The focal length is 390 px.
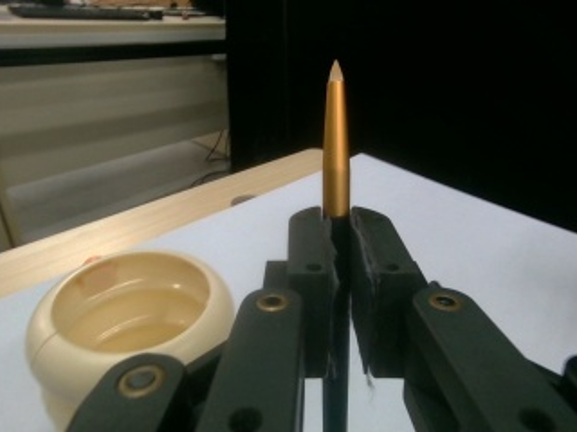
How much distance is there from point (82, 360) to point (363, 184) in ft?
1.544

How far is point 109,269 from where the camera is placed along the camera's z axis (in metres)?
0.234

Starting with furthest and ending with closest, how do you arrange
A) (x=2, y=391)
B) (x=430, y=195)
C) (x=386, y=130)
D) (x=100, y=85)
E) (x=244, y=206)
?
(x=100, y=85) > (x=386, y=130) > (x=430, y=195) > (x=244, y=206) > (x=2, y=391)

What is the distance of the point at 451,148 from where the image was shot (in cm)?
104.7

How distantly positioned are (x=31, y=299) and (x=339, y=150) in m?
0.341

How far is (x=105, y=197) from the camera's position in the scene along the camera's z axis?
5.571ft

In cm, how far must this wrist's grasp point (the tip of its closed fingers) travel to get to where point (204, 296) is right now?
13.9

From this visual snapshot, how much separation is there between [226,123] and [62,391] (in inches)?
74.09

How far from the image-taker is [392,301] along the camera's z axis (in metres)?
0.074

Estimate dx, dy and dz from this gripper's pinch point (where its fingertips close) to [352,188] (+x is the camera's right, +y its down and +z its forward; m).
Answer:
(0.081, -0.048, 0.455)

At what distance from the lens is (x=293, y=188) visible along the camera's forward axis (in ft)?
1.815

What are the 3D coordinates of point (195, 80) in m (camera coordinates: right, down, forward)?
(-0.405, -0.597, 1.723)

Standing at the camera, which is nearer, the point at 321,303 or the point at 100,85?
the point at 321,303

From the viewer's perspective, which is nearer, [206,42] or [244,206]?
[244,206]

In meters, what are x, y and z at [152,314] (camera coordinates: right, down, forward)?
(-0.087, 0.063, 0.253)

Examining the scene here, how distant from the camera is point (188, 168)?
2.056 m

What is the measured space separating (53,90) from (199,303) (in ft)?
4.459

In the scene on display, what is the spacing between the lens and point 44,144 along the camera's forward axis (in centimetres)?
134.0

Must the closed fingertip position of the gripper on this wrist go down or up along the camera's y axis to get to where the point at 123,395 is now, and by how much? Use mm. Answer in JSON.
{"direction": "down", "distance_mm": 17}

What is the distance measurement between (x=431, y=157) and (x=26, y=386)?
1.057m

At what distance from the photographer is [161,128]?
168.0cm

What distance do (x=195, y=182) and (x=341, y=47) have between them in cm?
106.6

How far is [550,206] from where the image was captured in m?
0.920

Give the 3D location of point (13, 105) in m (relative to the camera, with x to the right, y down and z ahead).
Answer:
(-0.852, -0.344, 1.230)

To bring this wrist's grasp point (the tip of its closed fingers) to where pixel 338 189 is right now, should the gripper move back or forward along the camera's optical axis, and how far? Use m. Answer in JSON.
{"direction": "back", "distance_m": 0.026}

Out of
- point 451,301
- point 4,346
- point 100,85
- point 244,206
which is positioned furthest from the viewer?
point 100,85

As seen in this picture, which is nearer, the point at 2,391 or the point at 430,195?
the point at 2,391
